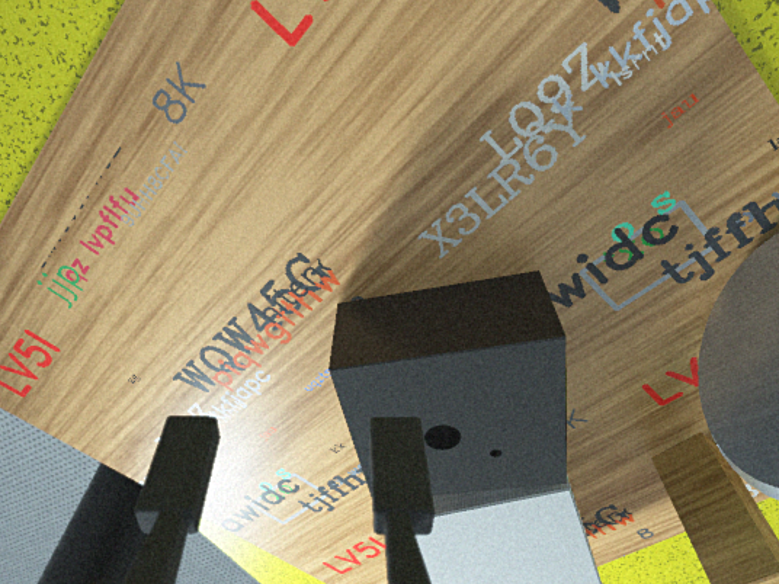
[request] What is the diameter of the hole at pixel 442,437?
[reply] Around 13 mm
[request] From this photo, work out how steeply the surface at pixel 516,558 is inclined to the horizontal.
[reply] Around 0 deg
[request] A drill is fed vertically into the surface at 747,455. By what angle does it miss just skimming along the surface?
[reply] Around 0 deg
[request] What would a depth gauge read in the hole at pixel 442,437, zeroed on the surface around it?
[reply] Around 7 mm
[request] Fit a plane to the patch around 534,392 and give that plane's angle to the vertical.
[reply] Around 90 deg
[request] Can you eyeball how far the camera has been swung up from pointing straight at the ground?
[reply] Around 33 deg
